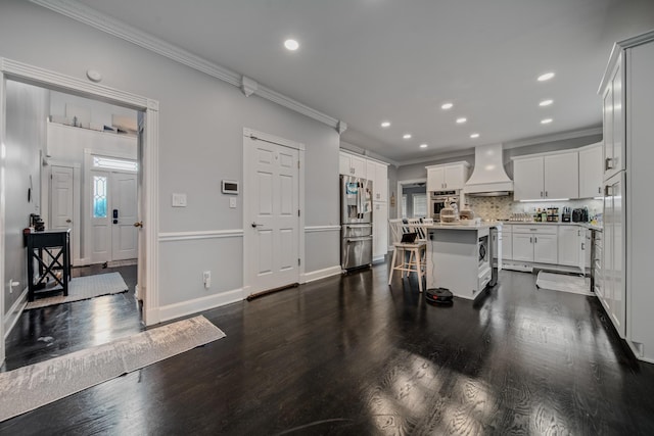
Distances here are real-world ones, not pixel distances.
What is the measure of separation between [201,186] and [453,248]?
3149mm

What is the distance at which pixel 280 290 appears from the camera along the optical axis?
11.9 feet

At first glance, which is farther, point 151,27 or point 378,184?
point 378,184

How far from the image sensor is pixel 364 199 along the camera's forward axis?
16.7ft

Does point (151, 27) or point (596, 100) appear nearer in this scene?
point (151, 27)

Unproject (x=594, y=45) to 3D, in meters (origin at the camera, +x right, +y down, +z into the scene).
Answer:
(2.68, -1.73, 2.56)

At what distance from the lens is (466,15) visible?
7.17 feet

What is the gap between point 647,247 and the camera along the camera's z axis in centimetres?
184

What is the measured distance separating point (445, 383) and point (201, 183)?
287 centimetres

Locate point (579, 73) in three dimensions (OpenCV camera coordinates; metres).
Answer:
(3.04, -1.75, 3.08)

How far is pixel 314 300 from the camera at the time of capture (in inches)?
126

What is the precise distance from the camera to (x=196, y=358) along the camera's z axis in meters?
1.90

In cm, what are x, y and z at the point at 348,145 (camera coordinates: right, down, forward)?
(53, -177, 622)

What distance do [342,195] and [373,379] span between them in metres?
3.43

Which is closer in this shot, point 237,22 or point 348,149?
point 237,22

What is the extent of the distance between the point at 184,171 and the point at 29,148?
8.28 feet

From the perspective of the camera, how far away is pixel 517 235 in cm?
522

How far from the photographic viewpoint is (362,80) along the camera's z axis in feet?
10.7

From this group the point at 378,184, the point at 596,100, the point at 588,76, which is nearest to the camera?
the point at 588,76

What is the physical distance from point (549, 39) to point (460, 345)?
2992 millimetres

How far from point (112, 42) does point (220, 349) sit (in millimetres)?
2855

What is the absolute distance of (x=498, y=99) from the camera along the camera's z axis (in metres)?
3.76

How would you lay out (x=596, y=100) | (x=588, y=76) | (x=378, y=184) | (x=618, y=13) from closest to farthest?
(x=618, y=13) < (x=588, y=76) < (x=596, y=100) < (x=378, y=184)
